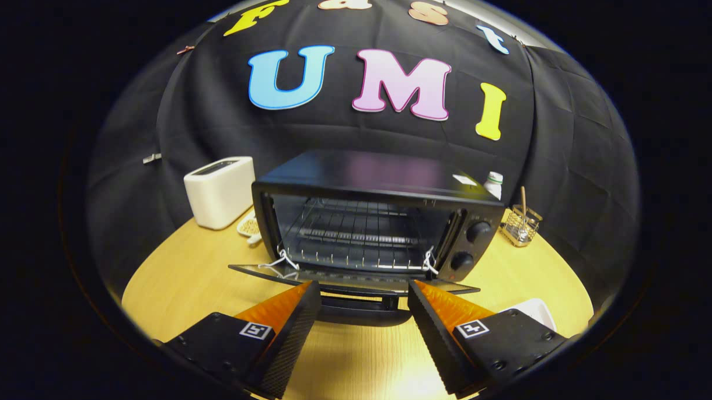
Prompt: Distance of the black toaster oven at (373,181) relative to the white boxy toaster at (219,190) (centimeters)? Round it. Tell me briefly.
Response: The distance is about 38 centimeters.

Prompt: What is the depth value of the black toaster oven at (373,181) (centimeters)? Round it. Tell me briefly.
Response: I'd estimate 22 centimeters.

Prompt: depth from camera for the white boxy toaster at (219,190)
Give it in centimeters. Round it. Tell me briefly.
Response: Roughly 37 centimeters from the viewpoint.

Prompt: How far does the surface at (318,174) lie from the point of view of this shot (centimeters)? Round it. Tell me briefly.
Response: Its depth is about 23 centimeters.

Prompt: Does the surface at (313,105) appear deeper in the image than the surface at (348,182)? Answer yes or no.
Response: Yes.

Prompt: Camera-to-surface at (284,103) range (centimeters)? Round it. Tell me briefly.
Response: Roughly 56 centimeters from the viewpoint.

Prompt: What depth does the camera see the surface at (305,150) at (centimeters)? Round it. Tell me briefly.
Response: The surface at (305,150) sits about 64 centimeters away.

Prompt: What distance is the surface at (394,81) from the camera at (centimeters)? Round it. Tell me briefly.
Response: Roughly 54 centimeters from the viewpoint.

